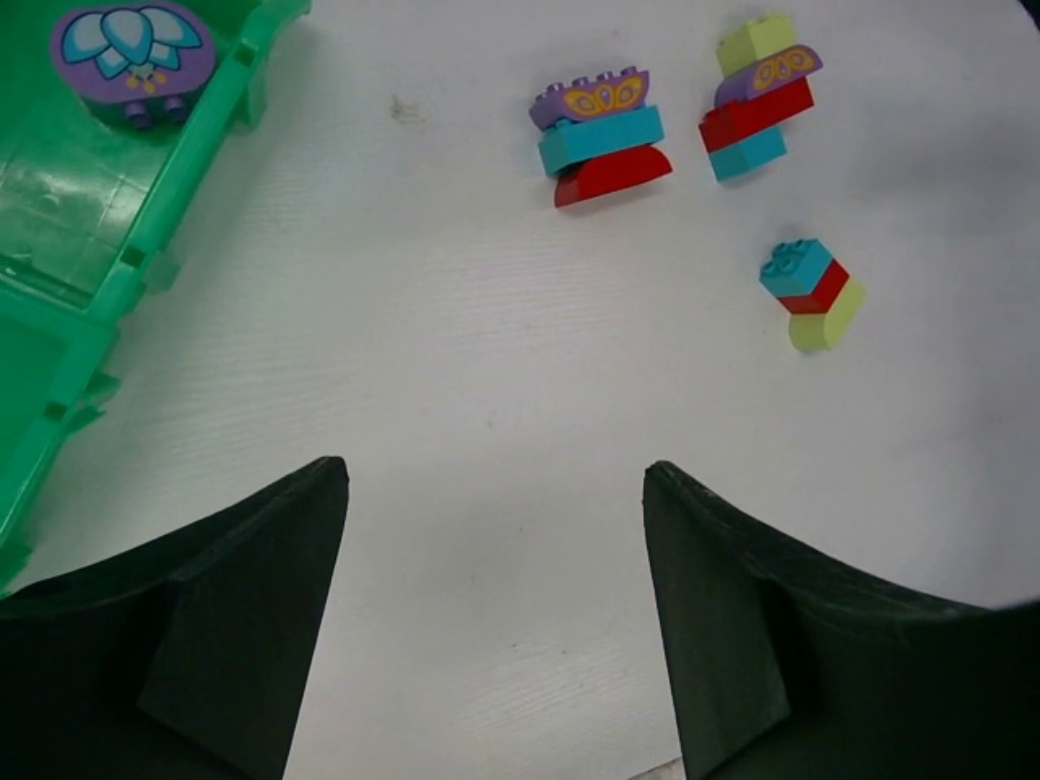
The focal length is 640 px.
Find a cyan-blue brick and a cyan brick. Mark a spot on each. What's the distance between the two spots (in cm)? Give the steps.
Cyan-blue brick: pixel (753, 153), depth ≈ 38.0 cm
Cyan brick: pixel (569, 145), depth ≈ 33.8 cm
Gap in the image plane ≈ 11.5 cm
Depth gap = 38.0 - 33.8 = 4.2 cm
Distance = √(gap in the image plane² + depth gap²) = √(11.5² + 4.2²) = 12.2 cm
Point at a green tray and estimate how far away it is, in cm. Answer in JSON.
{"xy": [95, 194], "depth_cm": 29.0}
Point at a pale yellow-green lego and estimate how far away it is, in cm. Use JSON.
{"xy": [814, 332], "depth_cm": 41.8}
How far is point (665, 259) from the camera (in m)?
0.400
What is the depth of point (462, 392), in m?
0.363
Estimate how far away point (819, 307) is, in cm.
41.0
